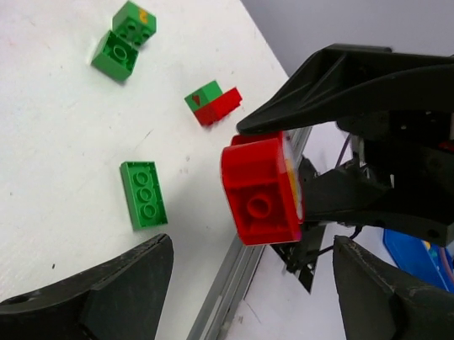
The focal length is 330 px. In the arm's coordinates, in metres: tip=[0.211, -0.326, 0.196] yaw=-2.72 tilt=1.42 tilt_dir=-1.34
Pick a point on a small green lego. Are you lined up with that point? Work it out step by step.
Small green lego: at (139, 174)
Going straight down, the gripper lands at: (73, 290)
Offset right in the image ≈ 0.030 m
Offset up in the image ≈ 0.113 m
Image right, in the arm's axes = (cos(yaw), sin(yaw)) = (cos(-2.72), sin(-2.72)) = (-0.912, -0.409)
Image up, in the arm's axes = (-sin(yaw), cos(yaw)) = (0.409, -0.912)
Move = offset right · image right + offset up · image up = 0.030 · (-0.912, -0.409) + 0.113 · (0.409, -0.912) = (0.019, -0.115) m
Goal = tip + move = (0.211, -0.326) + (0.019, -0.115) = (0.230, -0.441) m
Distance to move = √(0.019² + (-0.115)²) = 0.117 m
Lined up (within 0.02 m)? 0.117 ≥ 0.02, so no
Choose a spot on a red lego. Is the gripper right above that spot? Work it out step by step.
Red lego: at (227, 103)
Going straight down, the gripper lands at: (73, 290)
Offset right in the image ≈ 0.109 m
Offset up in the image ≈ 0.241 m
Image right, in the arm's axes = (cos(yaw), sin(yaw)) = (cos(-2.72), sin(-2.72)) = (-0.912, -0.409)
Image up, in the arm's axes = (-sin(yaw), cos(yaw)) = (0.409, -0.912)
Move = offset right · image right + offset up · image up = 0.109 · (-0.912, -0.409) + 0.241 · (0.409, -0.912) = (-0.001, -0.264) m
Goal = tip + move = (0.211, -0.326) + (-0.001, -0.264) = (0.210, -0.590) m
Distance to move = √((-0.001)² + (-0.264)²) = 0.264 m
Lined up (within 0.02 m)? 0.264 ≥ 0.02, so no
